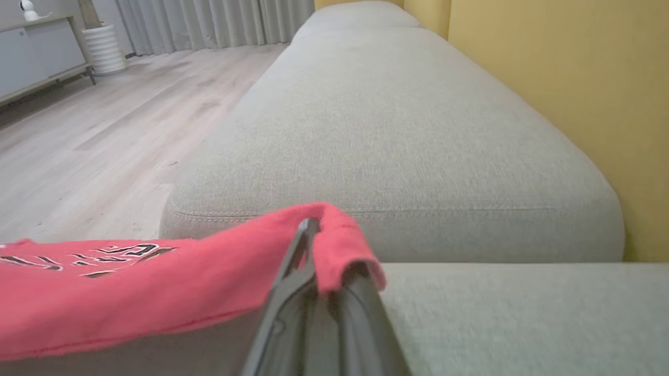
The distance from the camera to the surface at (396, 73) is 65.9 cm.
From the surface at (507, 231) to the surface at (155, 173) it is 117.9 cm.
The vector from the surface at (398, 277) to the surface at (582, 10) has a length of 49.7 cm.
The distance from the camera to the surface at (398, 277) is 23.4 cm.
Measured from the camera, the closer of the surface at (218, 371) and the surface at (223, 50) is the surface at (218, 371).
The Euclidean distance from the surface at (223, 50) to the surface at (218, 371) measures 359.7 cm.
